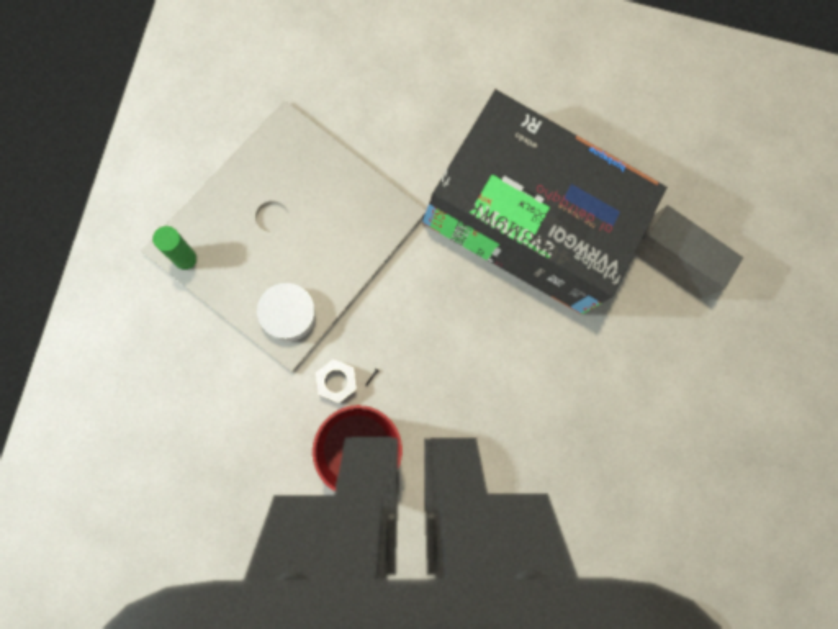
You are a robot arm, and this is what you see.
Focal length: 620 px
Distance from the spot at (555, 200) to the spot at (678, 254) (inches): 5.1 in
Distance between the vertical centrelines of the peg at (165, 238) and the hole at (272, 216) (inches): 3.3 in
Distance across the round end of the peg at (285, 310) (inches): 1.9 in
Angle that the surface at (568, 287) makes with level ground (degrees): 90 deg
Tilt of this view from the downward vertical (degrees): 13 deg
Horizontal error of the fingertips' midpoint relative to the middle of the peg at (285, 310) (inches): 5.3 in
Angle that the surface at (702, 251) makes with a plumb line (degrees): 90 deg
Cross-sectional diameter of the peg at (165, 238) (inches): 0.8 in
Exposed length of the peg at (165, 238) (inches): 2.3 in
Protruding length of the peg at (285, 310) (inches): 0.8 in
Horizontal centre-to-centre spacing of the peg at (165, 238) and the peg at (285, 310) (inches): 4.1 in
